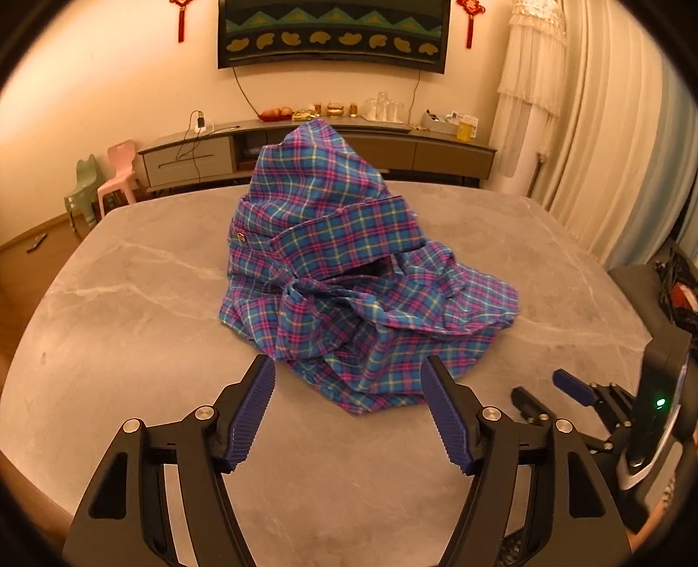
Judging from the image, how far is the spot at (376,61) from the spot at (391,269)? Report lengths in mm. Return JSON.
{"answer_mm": 1753}

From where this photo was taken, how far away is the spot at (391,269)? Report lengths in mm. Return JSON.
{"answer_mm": 312}

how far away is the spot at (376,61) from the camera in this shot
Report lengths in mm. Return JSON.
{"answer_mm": 1277}

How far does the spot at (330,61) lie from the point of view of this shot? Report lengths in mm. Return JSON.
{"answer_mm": 1297}

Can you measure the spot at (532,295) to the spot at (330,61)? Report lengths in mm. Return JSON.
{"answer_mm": 1803}

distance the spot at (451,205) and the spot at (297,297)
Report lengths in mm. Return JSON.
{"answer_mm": 537}

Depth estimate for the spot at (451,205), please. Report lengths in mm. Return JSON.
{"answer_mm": 607}

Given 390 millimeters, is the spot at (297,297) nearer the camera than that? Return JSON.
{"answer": true}

